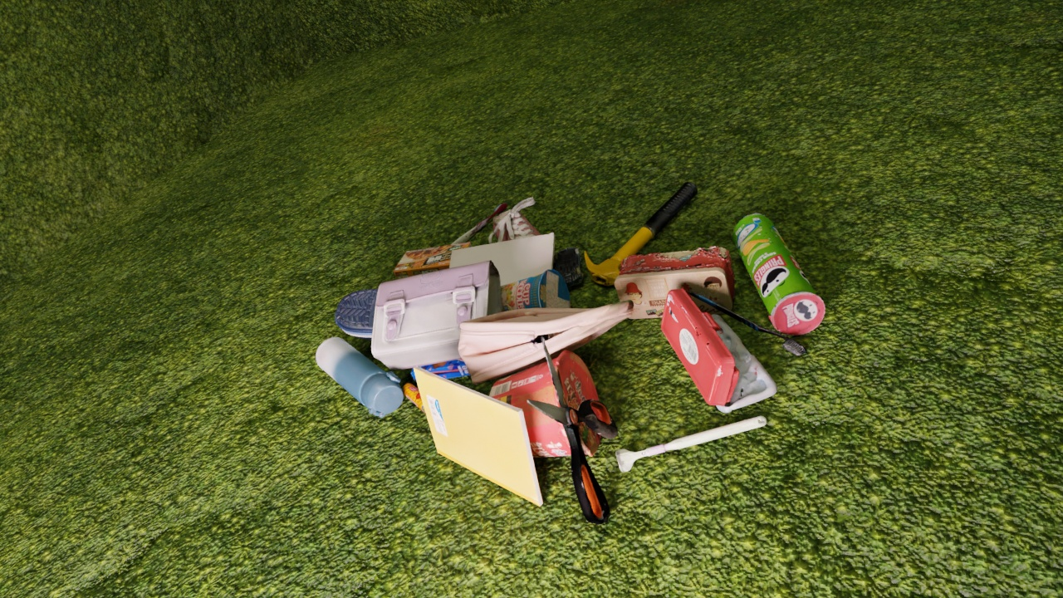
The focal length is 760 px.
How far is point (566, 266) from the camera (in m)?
1.33
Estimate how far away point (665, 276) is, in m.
1.12
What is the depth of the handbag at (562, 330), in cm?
105.9
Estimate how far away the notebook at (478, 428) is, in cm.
98.5
